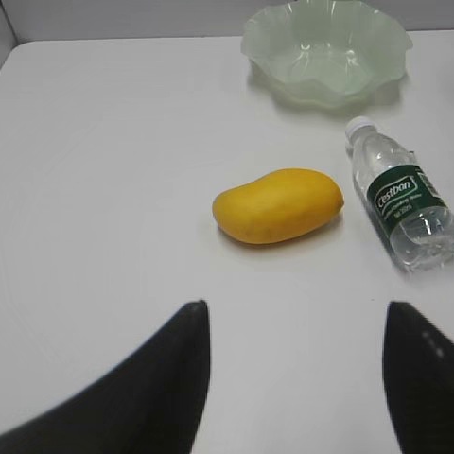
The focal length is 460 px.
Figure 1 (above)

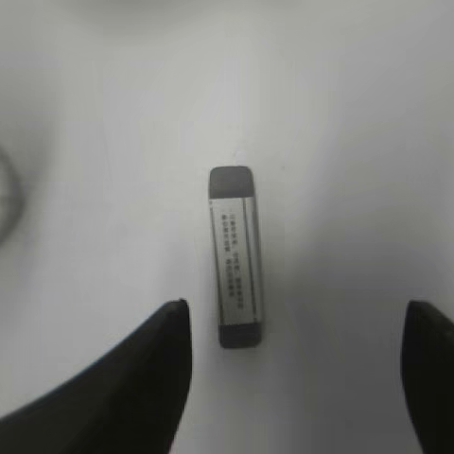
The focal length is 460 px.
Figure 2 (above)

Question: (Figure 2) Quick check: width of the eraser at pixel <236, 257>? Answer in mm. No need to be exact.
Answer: Just about 17 mm.

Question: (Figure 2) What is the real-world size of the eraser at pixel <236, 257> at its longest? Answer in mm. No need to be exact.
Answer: About 68 mm, I think.

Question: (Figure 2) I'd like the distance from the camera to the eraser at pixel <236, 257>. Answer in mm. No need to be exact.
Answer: Around 166 mm.

